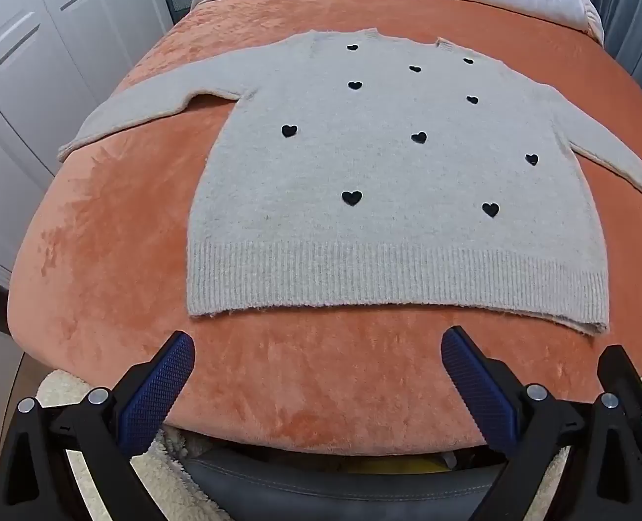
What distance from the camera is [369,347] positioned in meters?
0.250

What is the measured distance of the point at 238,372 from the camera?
244 millimetres

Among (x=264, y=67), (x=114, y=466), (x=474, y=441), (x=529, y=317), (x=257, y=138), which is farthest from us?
(x=264, y=67)

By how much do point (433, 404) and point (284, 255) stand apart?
19.0cm

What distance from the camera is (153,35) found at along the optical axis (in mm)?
1153

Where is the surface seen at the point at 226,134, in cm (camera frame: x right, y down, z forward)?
(-12.0, -15.9, 34.9)

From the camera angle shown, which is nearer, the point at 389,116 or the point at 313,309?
the point at 313,309

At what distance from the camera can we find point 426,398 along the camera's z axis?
0.230m

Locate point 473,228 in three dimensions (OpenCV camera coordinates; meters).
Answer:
(0.157, -0.031, 0.284)

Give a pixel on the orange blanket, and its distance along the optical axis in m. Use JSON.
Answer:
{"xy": [118, 267], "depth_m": 0.286}

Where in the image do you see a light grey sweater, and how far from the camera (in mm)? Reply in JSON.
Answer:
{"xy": [380, 178], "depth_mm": 315}

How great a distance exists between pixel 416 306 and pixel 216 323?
181mm

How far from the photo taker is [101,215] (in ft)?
1.044

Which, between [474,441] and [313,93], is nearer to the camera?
[474,441]

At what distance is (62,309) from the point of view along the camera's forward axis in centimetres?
26.3

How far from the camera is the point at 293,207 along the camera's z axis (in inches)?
11.85

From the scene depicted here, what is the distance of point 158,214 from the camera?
314 mm

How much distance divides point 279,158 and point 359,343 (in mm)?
219

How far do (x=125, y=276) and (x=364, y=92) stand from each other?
391mm
